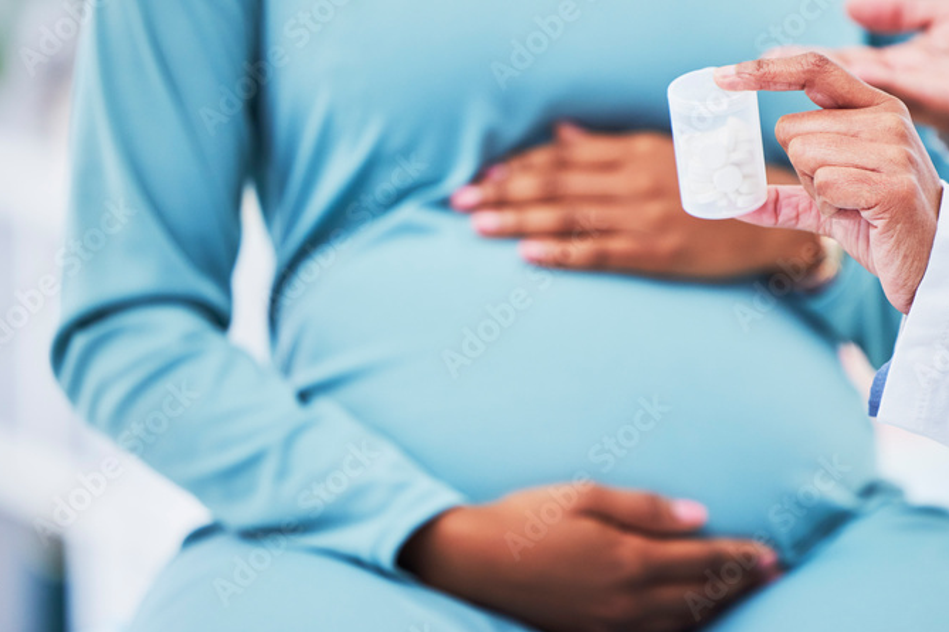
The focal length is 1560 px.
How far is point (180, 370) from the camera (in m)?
0.95
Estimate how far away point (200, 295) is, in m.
0.99
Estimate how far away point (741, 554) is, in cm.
95.8
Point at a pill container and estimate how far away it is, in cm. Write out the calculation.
Pixel: (717, 148)
Endpoints: (700, 70), (732, 217)
Size in pixels = sqrt((732 - 700)**2 + (217 - 70)**2) = 150 px
Real size ~ 8.1 cm
Distance from the camera = focal length * real size / size in pixels = 1560 * 8.1 / 150 = 84.2 cm
